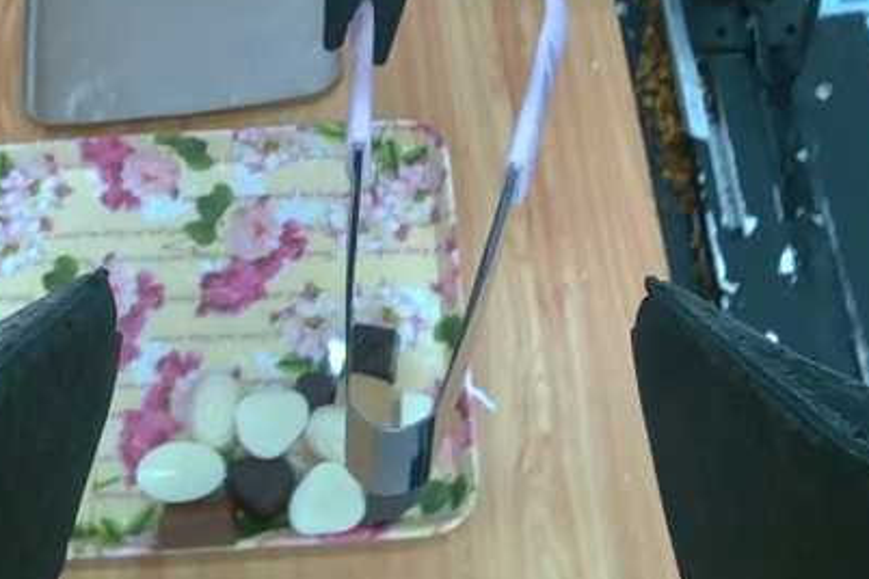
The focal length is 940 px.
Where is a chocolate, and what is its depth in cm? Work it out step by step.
Pixel: (195, 526)
Opposite edges: (159, 523), (235, 519)
Apparent size = √((235 − 159)² + (523 − 519)²) = 76 px
Actual size ≈ 3.4 cm
Distance from the camera = focal length × actual size / apparent size = 940 × 3.4 / 76 = 42.1 cm
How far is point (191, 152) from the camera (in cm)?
51.6
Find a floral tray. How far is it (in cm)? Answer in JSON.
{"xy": [202, 212], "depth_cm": 50.3}
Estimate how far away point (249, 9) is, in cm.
55.9
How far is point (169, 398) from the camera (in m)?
0.461
